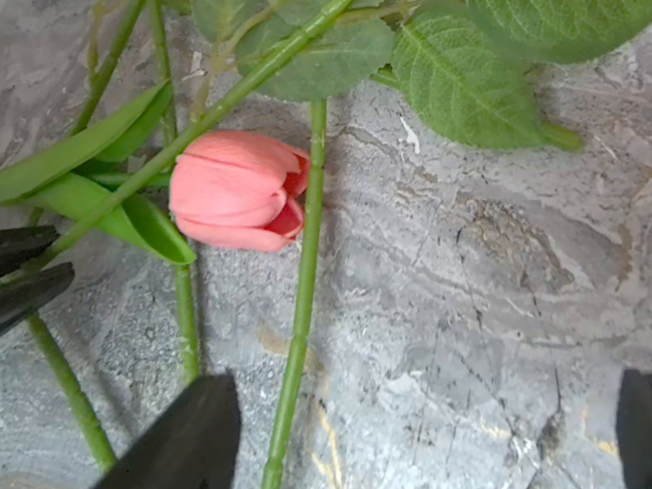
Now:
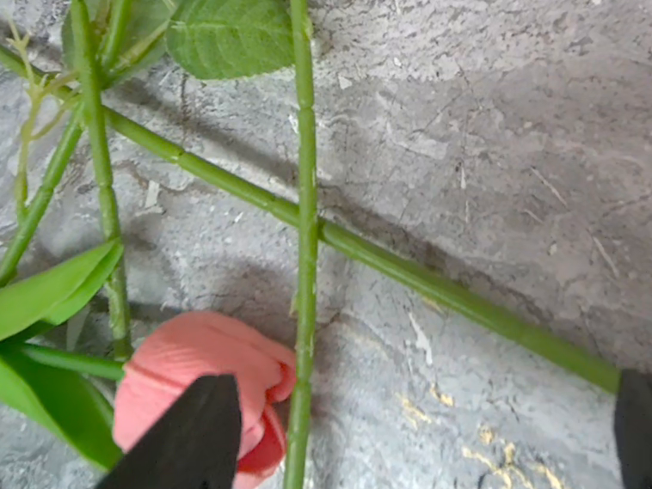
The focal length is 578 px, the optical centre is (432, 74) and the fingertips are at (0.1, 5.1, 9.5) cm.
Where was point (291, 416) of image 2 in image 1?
[306, 204]
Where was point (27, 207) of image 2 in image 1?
[96, 74]
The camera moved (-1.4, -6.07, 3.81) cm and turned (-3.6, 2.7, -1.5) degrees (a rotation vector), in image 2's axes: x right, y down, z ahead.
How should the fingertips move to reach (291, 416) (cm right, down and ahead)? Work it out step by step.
Match in image 1: (306, 204)
Lens distortion: small
Corrected for the turn = (306, 204) rotated by (3.6, -2.7, 1.5) degrees = (276, 164)
Disparity in y = 164 - 416 = -252 px
Pixels from centre = 164 - 74 = 90 px
Depth = (focal length × move down - pixels from centre × move ahead) / disparity = (578 × (-6.07) - 90 × 3.81) / (-252) = (-3508.46 - 342.9) / (-252) = -3851.36 / (-252) = 15.3 cm
Right of the camera ≈ -3.7 cm
Down from the camera ≈ 8.5 cm
Offset = (right, down, depth) - fingertips = (-3.7, 8.5, 15.3) - (0.1, 5.1, 9.5) = (-3.8, 3.4, 5.8) cm
Is that point where the fingertips would close? no
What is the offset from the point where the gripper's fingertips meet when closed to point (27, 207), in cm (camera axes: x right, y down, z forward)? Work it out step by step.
Match in image 1: (96, 74)
Lens distortion: small
Corrected for the turn = (96, 74) rotated by (3.6, -2.7, 1.5) degrees = (58, 28)
Disparity in y = 28 - 207 = -179 px
Pixels from centre = 28 - 74 = -46 px
Depth = (focal length × move down - pixels from centre × move ahead) / disparity = (578 × (-6.07) - (-46) × 3.81) / (-179) = (-3508.46 - (-175.26)) / (-179) = -3333.2 / (-179) = 18.6 cm
Right of the camera ≈ -13.0 cm
Down from the camera ≈ 4.0 cm
Offset = (right, down, depth) - fingertips = (-13.0, 4.0, 18.6) - (0.1, 5.1, 9.5) = (-13.1, -1.1, 9.1) cm
Is that point where the fingertips would close? no
